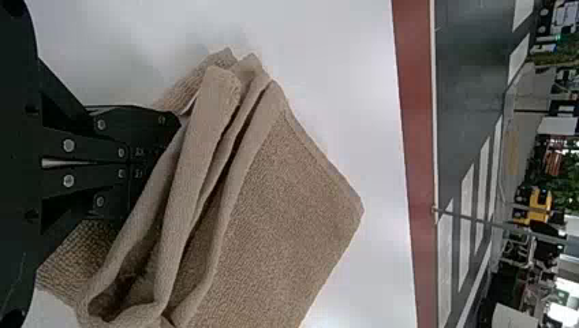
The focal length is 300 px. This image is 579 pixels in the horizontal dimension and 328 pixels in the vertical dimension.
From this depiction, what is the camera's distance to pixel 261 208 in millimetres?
225

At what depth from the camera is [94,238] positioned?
160mm

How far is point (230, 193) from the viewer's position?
20.5 cm

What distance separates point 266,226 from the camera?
229mm

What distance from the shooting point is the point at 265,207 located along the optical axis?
0.226 meters
